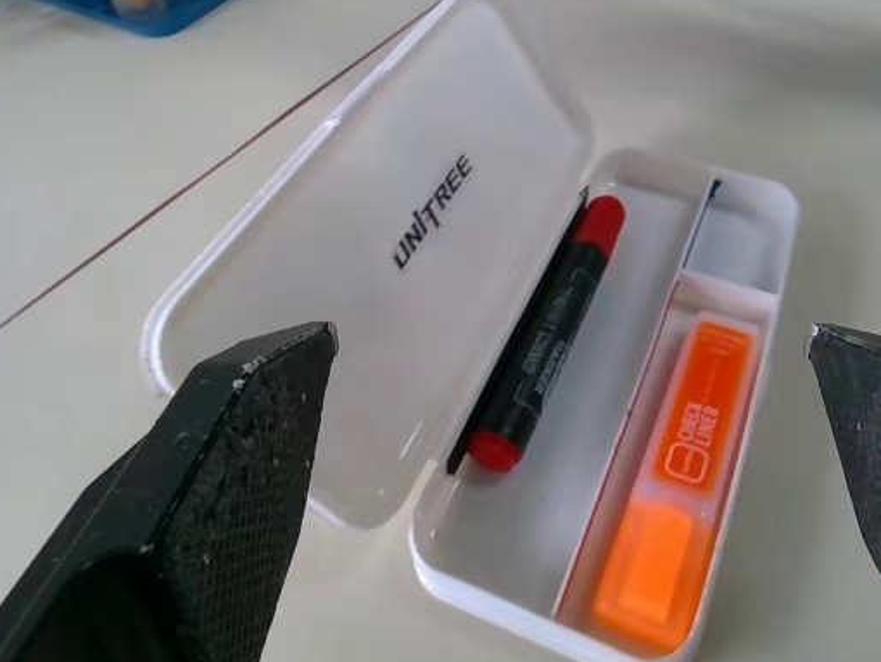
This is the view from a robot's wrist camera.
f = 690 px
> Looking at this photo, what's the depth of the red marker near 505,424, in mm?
Approximately 210 millimeters.
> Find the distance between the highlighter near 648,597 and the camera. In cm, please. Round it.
The depth is 18 centimeters.
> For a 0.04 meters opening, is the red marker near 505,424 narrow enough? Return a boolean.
True
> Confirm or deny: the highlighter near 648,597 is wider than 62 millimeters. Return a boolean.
False
